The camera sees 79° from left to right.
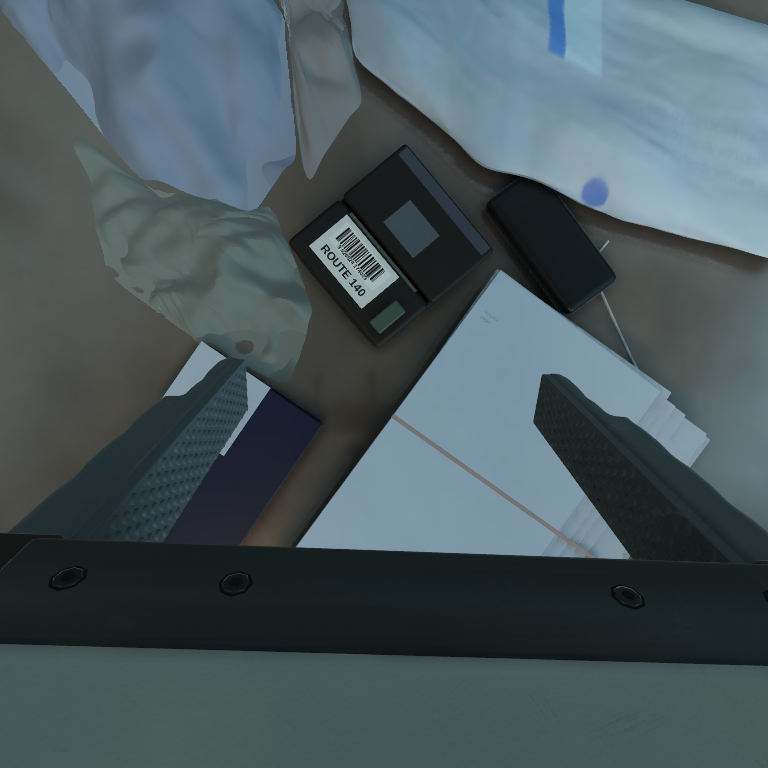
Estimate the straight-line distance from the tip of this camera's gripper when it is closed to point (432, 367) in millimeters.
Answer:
125

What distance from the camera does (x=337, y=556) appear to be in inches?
2.96

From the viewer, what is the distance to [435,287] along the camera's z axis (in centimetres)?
32.5

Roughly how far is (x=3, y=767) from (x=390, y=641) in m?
0.041

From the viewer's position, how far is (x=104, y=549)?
7.4cm

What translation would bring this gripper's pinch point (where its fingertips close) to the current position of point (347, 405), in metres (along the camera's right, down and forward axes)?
(-0.032, 0.013, 0.148)

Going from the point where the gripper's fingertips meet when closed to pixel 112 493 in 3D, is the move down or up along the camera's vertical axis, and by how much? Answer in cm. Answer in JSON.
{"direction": "down", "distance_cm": 2.1}

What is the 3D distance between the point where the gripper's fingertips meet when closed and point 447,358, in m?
0.129

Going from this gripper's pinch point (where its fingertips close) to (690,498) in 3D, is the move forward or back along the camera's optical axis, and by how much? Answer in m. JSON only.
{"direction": "back", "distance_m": 0.092}

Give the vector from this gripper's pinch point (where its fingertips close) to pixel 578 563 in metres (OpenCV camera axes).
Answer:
(0.028, 0.026, -0.131)

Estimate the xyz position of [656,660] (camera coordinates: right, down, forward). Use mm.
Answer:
(35, 36, 61)

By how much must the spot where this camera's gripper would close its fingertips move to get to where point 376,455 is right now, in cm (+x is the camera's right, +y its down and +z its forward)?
(-0.9, 4.7, 12.0)

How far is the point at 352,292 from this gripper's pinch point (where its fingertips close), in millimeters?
135

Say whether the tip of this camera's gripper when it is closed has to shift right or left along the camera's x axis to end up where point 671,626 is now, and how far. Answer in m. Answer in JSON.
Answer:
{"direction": "right", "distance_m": 0.036}

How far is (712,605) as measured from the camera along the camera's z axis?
0.229 ft

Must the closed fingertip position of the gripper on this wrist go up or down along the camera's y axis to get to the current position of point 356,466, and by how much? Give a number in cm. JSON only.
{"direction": "down", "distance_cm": 5.5}

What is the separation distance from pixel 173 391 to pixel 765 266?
0.462 m

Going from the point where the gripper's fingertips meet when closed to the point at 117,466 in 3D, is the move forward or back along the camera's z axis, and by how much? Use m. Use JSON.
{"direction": "back", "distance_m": 0.093}

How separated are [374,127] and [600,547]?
0.354 metres

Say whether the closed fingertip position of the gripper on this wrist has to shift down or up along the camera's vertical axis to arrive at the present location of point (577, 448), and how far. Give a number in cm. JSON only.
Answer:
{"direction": "down", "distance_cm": 2.0}
